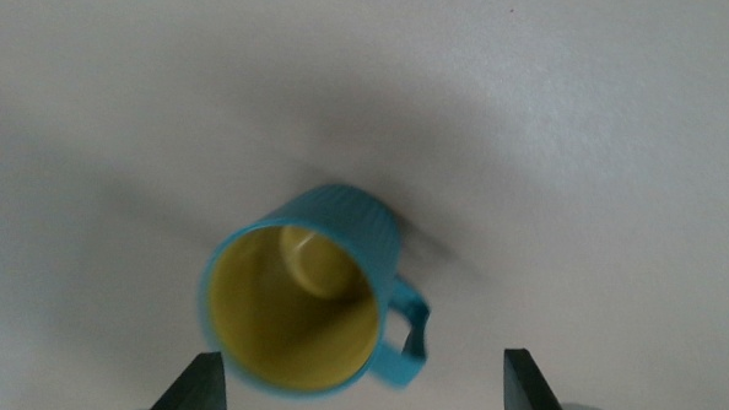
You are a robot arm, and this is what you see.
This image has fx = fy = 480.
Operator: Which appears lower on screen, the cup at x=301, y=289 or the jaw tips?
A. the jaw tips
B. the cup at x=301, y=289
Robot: A
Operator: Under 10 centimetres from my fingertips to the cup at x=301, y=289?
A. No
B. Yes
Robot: A
